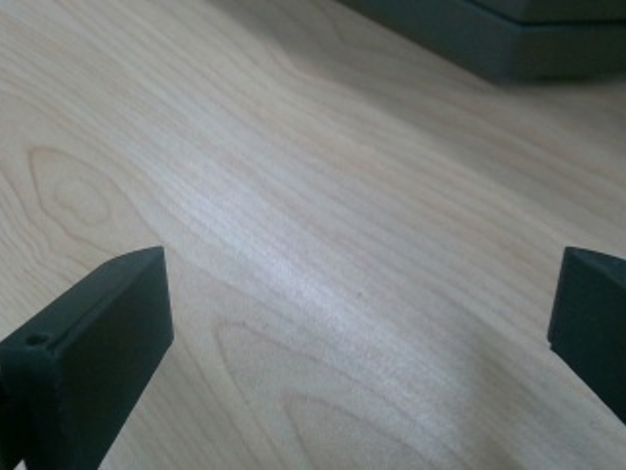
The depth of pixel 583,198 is 0.115 m.
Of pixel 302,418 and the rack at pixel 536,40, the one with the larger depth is the rack at pixel 536,40.
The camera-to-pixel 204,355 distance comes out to 0.097 m.
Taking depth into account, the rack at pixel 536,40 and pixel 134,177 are 0.119 m apart.
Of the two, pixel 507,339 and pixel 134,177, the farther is pixel 134,177.
